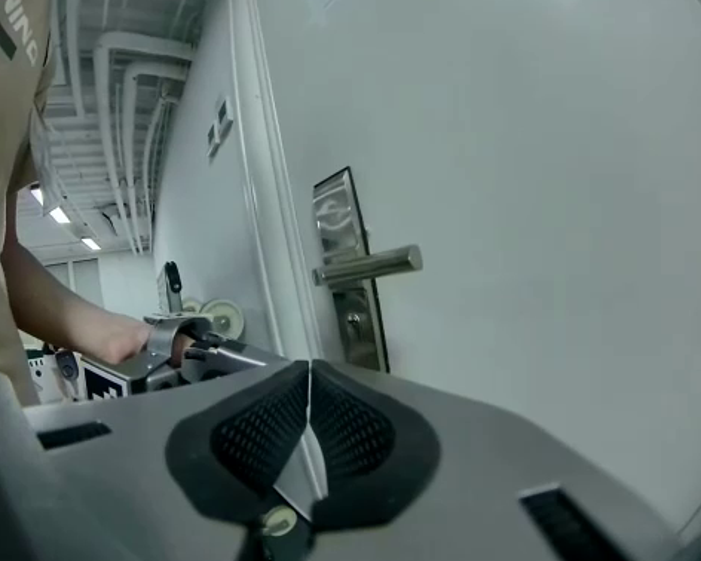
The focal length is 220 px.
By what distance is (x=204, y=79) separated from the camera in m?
0.551

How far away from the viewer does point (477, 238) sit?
192mm

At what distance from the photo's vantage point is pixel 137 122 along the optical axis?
1.079m

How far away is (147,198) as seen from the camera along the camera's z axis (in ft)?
6.043

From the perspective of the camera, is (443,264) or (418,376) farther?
(418,376)

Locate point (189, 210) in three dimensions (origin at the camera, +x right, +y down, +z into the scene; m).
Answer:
(-0.752, -0.319, 0.850)

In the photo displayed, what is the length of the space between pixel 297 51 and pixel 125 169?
2229 mm

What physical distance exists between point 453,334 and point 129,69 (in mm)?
1656

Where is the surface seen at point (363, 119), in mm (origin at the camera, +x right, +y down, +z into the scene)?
(22, -192, 232)

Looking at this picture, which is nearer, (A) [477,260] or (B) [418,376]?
(A) [477,260]

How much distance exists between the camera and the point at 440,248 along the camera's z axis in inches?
8.55

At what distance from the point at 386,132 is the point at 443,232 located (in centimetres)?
12.6

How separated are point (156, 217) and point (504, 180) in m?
3.328

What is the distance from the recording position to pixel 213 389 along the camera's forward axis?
0.072 m

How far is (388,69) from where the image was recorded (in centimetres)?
19.2

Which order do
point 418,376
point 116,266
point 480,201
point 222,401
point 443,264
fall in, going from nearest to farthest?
point 222,401 < point 480,201 < point 443,264 < point 418,376 < point 116,266

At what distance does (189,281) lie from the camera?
42.49 inches

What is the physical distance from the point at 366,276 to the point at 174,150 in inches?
62.27

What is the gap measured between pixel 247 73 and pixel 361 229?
0.459 metres

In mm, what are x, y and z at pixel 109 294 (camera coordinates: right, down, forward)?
(-4549, 460, 2863)

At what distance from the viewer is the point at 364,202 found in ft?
0.860

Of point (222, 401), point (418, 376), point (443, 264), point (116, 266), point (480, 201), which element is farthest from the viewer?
point (116, 266)

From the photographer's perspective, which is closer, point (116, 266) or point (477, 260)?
point (477, 260)
